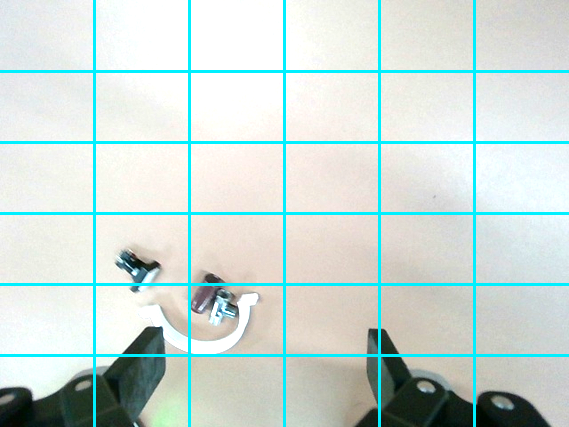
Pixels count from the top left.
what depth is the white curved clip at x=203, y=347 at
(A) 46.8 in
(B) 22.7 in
B
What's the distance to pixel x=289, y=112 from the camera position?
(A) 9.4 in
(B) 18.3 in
B
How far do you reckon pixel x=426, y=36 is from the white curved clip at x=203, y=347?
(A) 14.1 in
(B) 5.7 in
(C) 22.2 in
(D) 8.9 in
C
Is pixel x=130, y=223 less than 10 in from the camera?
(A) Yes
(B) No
B
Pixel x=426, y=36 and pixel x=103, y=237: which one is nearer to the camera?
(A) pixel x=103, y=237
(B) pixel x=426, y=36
B
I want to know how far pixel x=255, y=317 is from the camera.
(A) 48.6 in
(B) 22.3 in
B
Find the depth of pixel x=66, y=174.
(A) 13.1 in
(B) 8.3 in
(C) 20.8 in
C
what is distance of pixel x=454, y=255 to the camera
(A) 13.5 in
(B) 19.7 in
B
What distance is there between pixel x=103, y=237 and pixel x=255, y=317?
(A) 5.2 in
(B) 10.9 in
B
